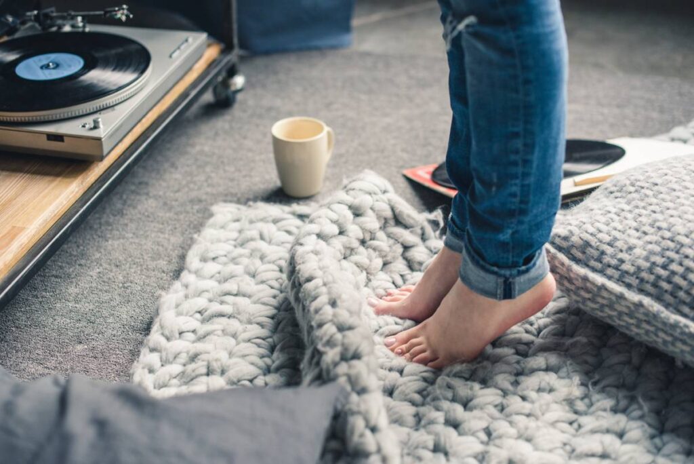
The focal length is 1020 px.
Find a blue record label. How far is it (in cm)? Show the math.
Location: (49, 66)
Opposite edges: (15, 70), (84, 62)
Size in pixels = sqrt((84 - 15)^2 + (70 - 62)^2) = 69 px
Physical size: about 9.6 cm
Depth = focal length * physical size / size in pixels = 1020 * 9.6 / 69 = 141.9 cm
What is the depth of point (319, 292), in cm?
116.2
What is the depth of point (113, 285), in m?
1.35
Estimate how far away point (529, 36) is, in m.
0.99
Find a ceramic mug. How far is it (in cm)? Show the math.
Location: (301, 154)
Opposite edges: (301, 116), (301, 197)
Size in pixels = 197 - 116 = 81 px
Physical size: about 11.9 cm
Depth = focal length * physical size / size in pixels = 1020 * 11.9 / 81 = 149.9 cm
